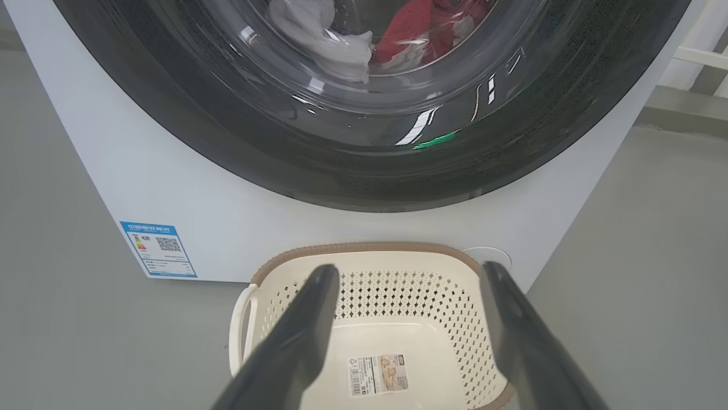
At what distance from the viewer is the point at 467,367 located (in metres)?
0.454

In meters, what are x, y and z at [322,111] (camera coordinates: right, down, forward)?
(-0.040, -0.092, 0.375)

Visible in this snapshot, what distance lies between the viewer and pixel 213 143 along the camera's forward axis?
361mm

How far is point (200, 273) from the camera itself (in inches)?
21.47

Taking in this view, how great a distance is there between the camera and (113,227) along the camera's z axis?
25.27 inches

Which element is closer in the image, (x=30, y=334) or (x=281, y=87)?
(x=281, y=87)

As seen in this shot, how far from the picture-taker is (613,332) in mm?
544

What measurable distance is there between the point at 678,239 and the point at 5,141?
145.5 cm

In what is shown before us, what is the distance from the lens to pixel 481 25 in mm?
363

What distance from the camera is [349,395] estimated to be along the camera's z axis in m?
0.454

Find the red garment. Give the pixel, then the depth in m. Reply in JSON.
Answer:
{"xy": [420, 27], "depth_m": 0.417}

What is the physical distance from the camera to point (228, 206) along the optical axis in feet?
1.497

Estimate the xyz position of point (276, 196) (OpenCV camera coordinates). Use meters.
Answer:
(-0.101, -0.008, 0.443)

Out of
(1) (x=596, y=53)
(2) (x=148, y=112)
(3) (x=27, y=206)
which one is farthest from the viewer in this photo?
(3) (x=27, y=206)

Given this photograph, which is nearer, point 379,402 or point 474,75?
point 474,75

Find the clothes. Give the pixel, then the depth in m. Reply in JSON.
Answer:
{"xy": [337, 47], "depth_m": 0.410}

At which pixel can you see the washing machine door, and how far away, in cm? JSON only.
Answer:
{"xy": [370, 141], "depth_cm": 35.8}

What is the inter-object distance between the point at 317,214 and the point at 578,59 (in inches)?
12.59

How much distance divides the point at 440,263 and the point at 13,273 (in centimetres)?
63.8

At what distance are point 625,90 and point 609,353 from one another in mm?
439
